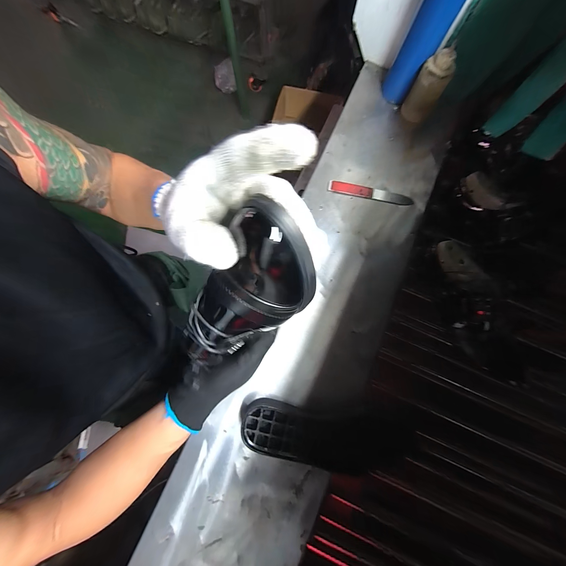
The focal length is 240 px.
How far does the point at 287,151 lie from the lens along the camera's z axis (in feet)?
0.449

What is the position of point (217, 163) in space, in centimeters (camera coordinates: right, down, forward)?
(-4.5, -8.1, 16.3)

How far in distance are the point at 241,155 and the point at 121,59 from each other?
2139 mm

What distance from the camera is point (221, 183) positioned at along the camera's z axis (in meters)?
0.170

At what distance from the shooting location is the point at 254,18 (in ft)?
3.769

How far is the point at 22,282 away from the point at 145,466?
0.260m

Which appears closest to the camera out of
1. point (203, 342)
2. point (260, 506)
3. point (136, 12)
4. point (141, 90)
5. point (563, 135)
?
point (203, 342)

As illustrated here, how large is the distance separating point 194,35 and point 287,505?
6.302 feet

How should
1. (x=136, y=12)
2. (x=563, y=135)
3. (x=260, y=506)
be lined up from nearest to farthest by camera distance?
(x=260, y=506)
(x=563, y=135)
(x=136, y=12)

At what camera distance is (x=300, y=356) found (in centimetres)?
41.6

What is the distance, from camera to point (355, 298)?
43.6cm

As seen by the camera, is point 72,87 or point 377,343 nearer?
point 377,343

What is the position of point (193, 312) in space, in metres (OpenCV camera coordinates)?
(-0.088, 0.029, 0.236)

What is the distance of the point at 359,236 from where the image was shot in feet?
1.508

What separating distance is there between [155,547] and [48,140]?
550 mm

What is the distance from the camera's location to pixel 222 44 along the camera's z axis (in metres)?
1.262

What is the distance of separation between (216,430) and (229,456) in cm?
4.4

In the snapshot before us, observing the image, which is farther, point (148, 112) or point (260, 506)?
point (148, 112)

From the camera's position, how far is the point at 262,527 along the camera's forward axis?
1.211ft

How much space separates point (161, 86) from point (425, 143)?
5.924ft

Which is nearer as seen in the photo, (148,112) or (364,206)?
(364,206)

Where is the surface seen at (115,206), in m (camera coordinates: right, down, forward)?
(-0.240, -0.110, 0.343)

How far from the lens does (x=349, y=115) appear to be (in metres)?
0.510
